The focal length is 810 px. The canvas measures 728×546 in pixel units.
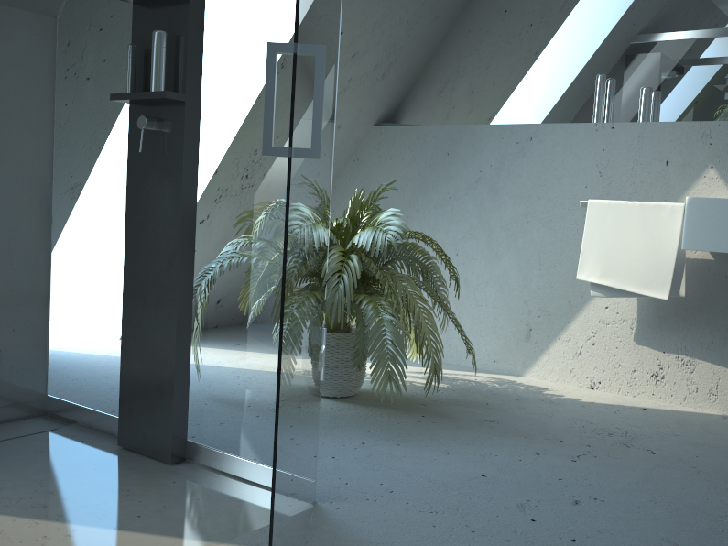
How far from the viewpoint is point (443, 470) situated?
248 centimetres

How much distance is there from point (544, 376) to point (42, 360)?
89.8 inches

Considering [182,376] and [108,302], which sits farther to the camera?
[108,302]

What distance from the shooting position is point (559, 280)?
3.86 m

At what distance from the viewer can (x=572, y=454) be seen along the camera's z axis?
8.95 ft

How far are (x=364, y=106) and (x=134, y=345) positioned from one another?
7.32 feet

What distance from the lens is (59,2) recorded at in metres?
2.71

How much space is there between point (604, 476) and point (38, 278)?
1980 millimetres

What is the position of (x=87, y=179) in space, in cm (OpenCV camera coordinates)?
(-92, -31, 267)

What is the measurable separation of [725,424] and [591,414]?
20.8 inches

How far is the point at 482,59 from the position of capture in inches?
165

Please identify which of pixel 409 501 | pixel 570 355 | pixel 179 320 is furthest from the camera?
pixel 570 355

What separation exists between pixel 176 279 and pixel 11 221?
741 millimetres

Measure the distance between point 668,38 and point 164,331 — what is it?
2621 millimetres

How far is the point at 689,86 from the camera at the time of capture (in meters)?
3.60

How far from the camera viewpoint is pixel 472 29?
166 inches

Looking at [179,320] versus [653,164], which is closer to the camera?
[179,320]

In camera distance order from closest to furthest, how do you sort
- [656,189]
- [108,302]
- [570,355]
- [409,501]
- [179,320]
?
[409,501]
[179,320]
[108,302]
[656,189]
[570,355]

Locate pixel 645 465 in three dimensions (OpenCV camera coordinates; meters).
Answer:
(0.91, 0.63, 2.66)

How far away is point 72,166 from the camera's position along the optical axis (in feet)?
8.92

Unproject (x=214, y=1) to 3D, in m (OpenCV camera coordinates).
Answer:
(-0.42, -0.77, 2.30)

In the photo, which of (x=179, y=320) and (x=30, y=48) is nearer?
(x=179, y=320)

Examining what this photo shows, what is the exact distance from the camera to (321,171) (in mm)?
1667
